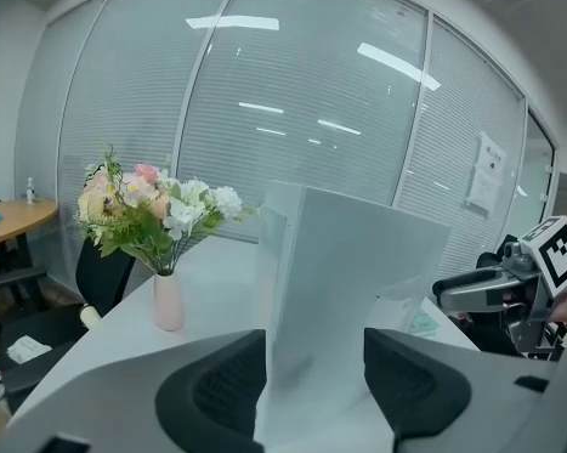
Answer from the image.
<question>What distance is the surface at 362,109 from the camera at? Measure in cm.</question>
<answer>Roughly 77.3 cm.</answer>
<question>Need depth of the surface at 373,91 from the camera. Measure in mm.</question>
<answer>Roughly 745 mm.</answer>
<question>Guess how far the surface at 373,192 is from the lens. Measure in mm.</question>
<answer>Roughly 868 mm.</answer>
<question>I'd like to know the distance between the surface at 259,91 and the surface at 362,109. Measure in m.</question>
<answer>Roughly 0.495 m.</answer>
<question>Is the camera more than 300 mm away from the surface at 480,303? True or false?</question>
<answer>False.</answer>
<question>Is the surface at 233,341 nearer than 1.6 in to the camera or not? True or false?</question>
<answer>False.</answer>
